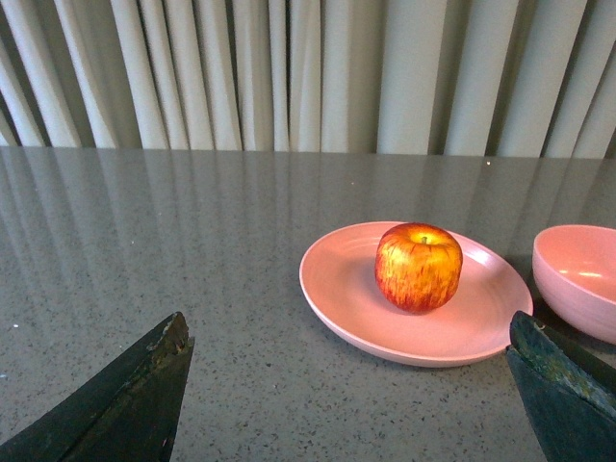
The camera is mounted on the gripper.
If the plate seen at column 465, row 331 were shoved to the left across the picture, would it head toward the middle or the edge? The middle
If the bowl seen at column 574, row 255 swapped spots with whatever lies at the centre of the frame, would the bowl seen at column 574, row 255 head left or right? Left
